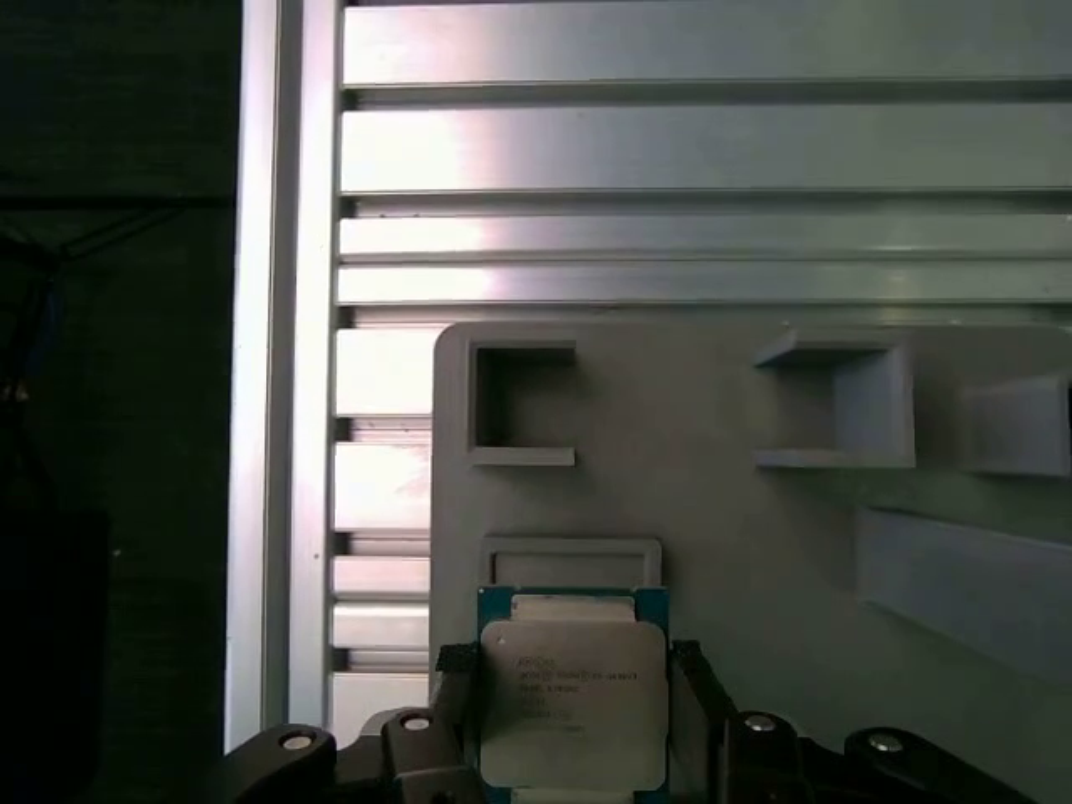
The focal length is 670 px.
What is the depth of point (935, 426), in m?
0.220
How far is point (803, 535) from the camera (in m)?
0.219
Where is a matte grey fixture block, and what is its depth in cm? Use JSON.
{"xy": [843, 377], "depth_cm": 21.3}
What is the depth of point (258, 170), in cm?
23.8
